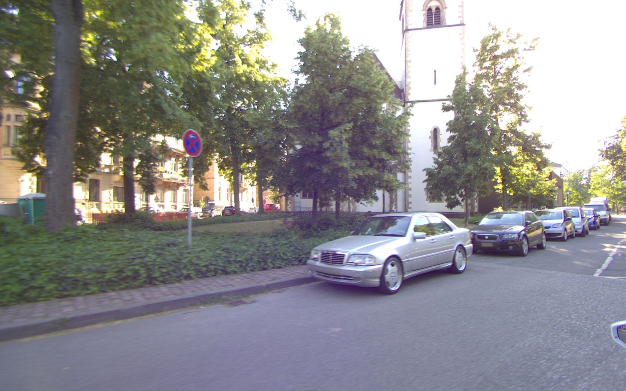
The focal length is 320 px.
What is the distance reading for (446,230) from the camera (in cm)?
734

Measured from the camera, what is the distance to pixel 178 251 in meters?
6.65

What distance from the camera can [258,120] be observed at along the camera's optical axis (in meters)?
10.9

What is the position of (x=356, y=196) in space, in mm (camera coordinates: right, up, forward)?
(1408, 41, 11000)

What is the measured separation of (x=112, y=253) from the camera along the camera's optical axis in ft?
20.2

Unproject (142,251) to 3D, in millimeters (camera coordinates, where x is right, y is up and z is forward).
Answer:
(-3289, -972, 6109)

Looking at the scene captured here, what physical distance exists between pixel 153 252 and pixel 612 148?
5342 centimetres

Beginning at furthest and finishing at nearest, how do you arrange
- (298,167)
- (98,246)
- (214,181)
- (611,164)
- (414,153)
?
(214,181), (611,164), (414,153), (298,167), (98,246)

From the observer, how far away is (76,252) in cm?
595

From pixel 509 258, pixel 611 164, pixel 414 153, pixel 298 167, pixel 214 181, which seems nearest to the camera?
pixel 509 258

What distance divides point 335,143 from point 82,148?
11.5 meters

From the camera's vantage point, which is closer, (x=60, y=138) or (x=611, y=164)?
(x=60, y=138)

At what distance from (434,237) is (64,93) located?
8.55m

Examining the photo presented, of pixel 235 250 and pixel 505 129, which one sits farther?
pixel 505 129

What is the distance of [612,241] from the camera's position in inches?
518

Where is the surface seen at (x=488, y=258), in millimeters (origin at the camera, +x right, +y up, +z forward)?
(4936, -1648, 9133)

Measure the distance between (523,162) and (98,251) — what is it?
1057 inches

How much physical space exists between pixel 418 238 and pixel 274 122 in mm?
7348

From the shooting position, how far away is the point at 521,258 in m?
9.15

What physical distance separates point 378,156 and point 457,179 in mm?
9754

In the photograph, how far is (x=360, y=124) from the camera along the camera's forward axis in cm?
1133

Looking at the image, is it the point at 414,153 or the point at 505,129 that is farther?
the point at 414,153

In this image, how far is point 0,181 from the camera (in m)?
25.8
